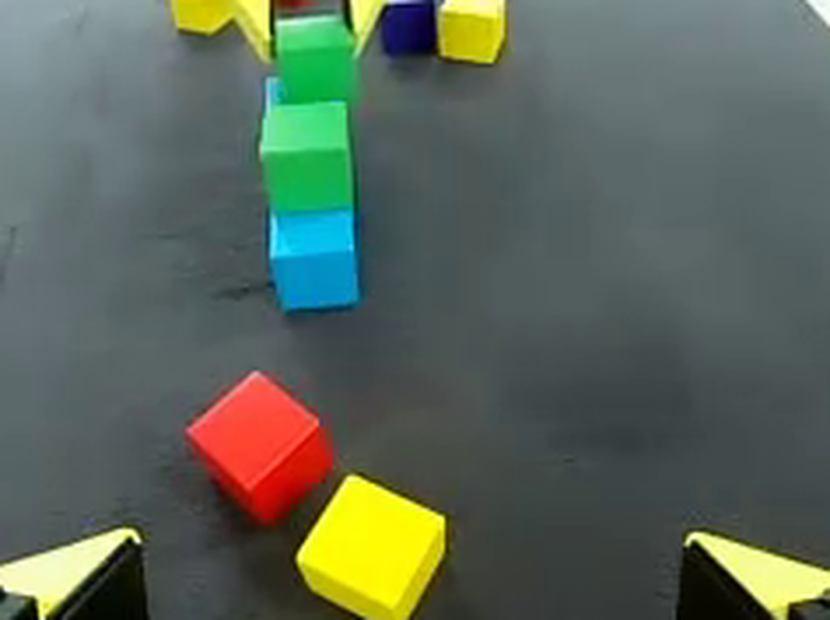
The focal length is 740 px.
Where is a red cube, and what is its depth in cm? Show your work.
Pixel: (260, 443)
Edge pixels: (220, 398), (304, 493)
Apparent size = sqrt((304 - 220)**2 + (493 - 398)**2) = 127 px
Physical size ~ 3.9 cm
Distance from the camera = focal length * physical size / apparent size = 740 * 3.9 / 127 = 22.7 cm
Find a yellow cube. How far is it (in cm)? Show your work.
Pixel: (369, 555)
Edge pixels: (318, 522), (430, 581)
Apparent size = sqrt((430 - 318)**2 + (581 - 522)**2) = 127 px
Physical size ~ 3.5 cm
Distance from the camera = focal length * physical size / apparent size = 740 * 3.5 / 127 = 20.4 cm
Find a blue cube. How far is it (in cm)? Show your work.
Pixel: (309, 243)
Edge pixels: (310, 216), (317, 306)
Apparent size = sqrt((317 - 310)**2 + (306 - 216)**2) = 90 px
Physical size ~ 3.4 cm
Distance from the camera = focal length * physical size / apparent size = 740 * 3.4 / 90 = 28.0 cm
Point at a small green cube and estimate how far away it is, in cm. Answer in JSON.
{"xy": [316, 50], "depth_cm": 27.4}
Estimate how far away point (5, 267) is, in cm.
30.4
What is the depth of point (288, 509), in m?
0.227
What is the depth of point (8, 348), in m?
0.274
